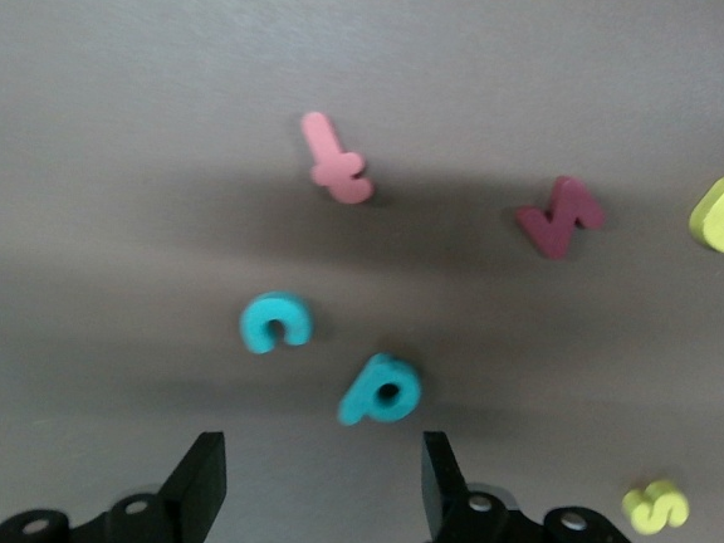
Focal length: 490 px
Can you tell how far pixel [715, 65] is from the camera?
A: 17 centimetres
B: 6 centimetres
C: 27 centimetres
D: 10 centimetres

A

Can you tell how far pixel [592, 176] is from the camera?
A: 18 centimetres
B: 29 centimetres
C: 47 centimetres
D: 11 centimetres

A

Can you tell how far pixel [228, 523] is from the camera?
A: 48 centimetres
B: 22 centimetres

B

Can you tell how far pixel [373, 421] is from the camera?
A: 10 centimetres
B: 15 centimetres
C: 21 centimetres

C

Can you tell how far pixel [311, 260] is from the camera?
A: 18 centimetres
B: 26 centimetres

A

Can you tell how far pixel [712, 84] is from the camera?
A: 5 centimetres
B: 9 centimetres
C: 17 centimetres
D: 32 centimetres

C

